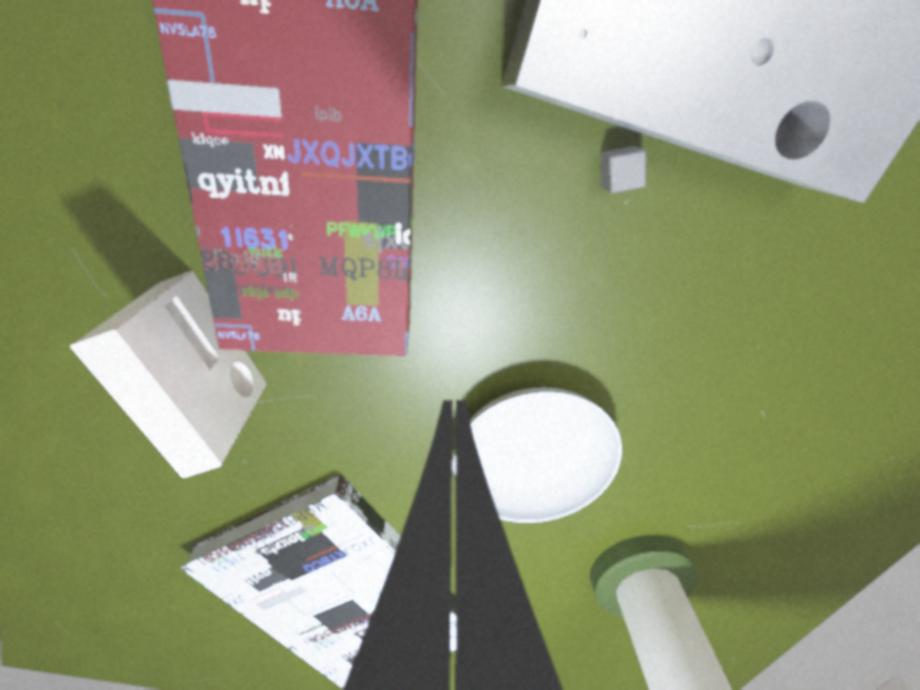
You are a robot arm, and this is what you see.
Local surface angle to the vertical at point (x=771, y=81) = 90 degrees
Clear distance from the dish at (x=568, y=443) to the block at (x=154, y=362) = 13.3 cm
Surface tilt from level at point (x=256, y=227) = 0 degrees
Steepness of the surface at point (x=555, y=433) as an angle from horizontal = 0 degrees
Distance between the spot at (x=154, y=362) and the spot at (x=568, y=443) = 26.6 cm
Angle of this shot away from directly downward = 29 degrees
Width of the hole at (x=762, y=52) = 1.0 cm
